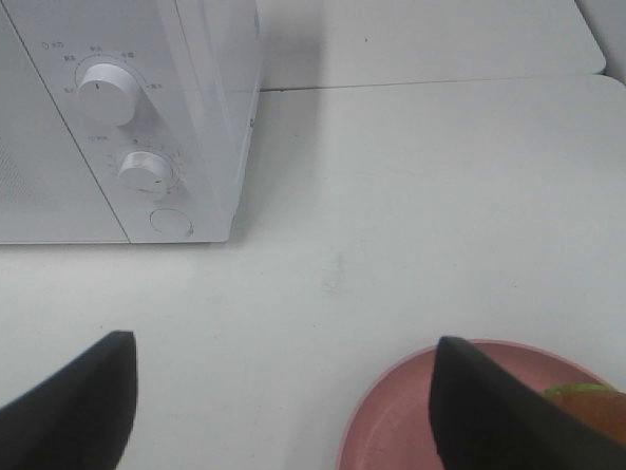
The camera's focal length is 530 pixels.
The glossy pink plate at [390, 467] — depth, in inches?
Answer:
About 13.4 inches.
Am I to the right of the glossy pink plate at [390, 467], meaning I should slide left?
Answer:
Nope.
Move the end effector until it points at the microwave at [101, 113] — how far in each direction, sideways and vertical, in inches?
Answer:
Left: 4.7 inches and up: 1.1 inches.
Project the fingertip-to-microwave at [101, 113] vector onto the approach axis: how long is it, in inches?
Answer:
About 10.0 inches.
